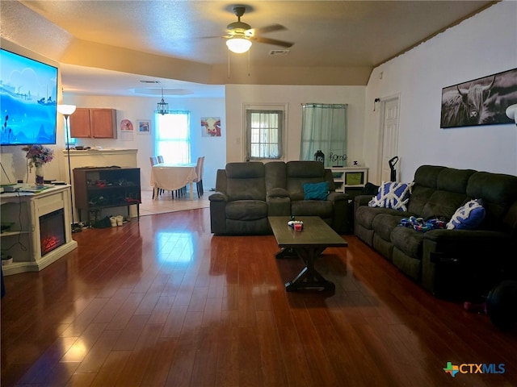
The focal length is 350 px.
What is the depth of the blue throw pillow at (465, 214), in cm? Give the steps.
Edges: (446, 228), (482, 202)
True span ≈ 39.1 cm
Span in the image = √((482 - 446)² + (228 - 202)²) = 44 px
Depth = focal length × true span / span in the image = 350 × 39.1 / 44 = 311.0 cm
